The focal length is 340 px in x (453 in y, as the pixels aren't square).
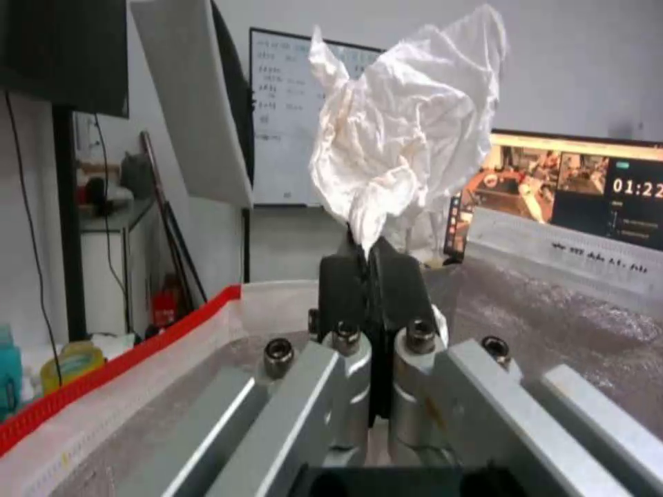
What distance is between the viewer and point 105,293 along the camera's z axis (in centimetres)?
150.5

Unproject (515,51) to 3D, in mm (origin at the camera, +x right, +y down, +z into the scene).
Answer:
(1560, -1282, 2867)

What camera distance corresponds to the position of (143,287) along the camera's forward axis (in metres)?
2.001

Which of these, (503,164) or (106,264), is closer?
(503,164)

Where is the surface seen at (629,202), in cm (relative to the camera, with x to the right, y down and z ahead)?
(92.3, -11.2, 104.3)

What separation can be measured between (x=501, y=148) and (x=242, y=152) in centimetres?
105.2

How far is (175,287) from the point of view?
8.415 feet

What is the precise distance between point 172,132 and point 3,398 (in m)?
1.114

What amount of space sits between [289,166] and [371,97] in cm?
247.0

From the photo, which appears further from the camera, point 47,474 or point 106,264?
point 106,264

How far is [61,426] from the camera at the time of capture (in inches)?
5.58

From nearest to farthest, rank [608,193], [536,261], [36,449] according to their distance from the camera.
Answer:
[36,449]
[536,261]
[608,193]

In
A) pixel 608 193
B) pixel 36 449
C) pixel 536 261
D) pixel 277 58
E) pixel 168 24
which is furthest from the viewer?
pixel 277 58

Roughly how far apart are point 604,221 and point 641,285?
1094 mm

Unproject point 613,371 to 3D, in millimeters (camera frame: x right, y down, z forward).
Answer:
(179, 58, 214)

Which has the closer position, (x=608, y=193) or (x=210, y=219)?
(x=608, y=193)

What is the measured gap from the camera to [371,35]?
2.679 m

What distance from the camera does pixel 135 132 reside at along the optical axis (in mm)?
2326

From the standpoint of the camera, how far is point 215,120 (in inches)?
54.77

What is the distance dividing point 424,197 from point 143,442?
0.173 m

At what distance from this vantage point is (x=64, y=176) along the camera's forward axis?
104.4 cm

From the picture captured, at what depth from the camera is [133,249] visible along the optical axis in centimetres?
169.5

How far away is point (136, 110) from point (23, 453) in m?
2.669
